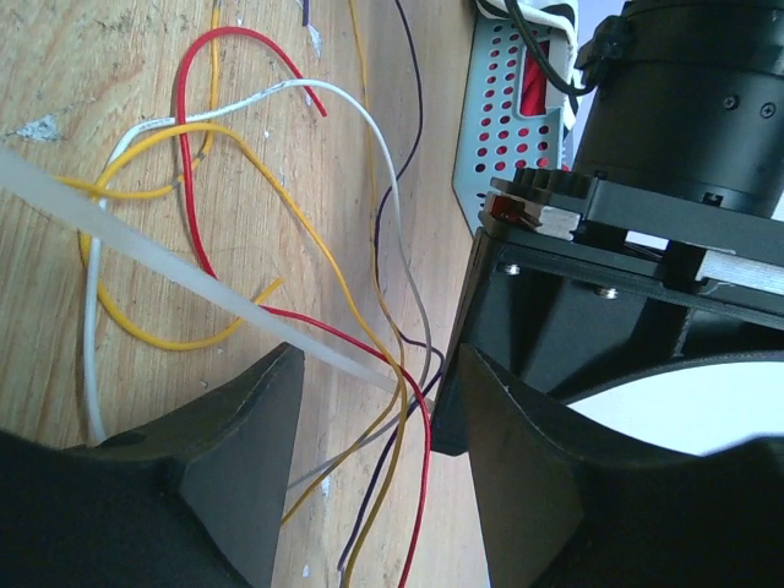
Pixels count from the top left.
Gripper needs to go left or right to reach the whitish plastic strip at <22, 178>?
left
